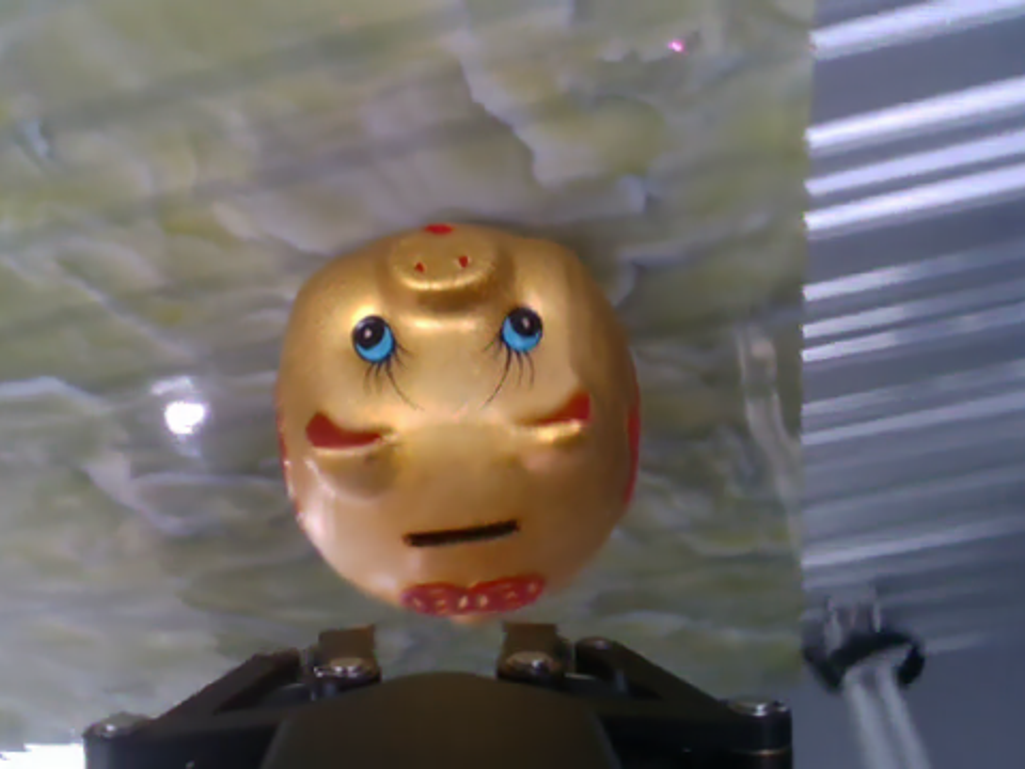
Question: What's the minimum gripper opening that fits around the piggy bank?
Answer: 0.118 m

